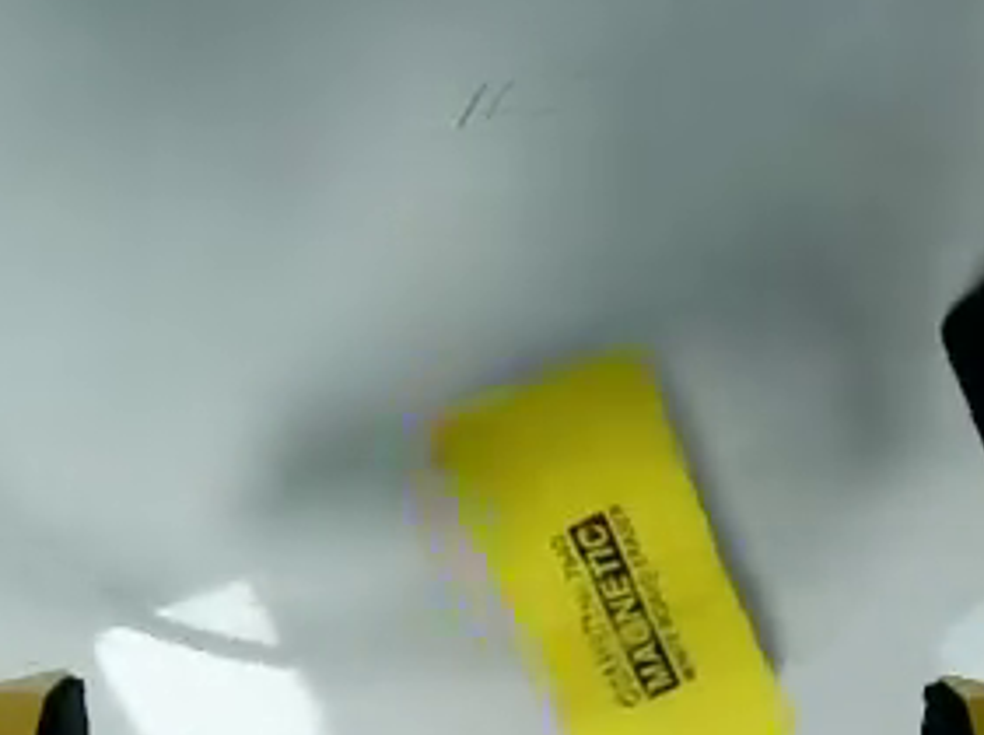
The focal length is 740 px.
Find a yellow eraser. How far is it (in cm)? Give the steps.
Pixel: (583, 516)
Opposite edges: (523, 627), (717, 547)
Size in the image = √((717 − 523)² + (627 − 547)²) = 210 px
Real size ≈ 4.7 cm
Depth = focal length × real size ÷ size in the image = 740 × 4.7 ÷ 210 = 16.6 cm
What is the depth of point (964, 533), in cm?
19.2
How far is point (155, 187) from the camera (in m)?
0.175
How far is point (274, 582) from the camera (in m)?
0.173
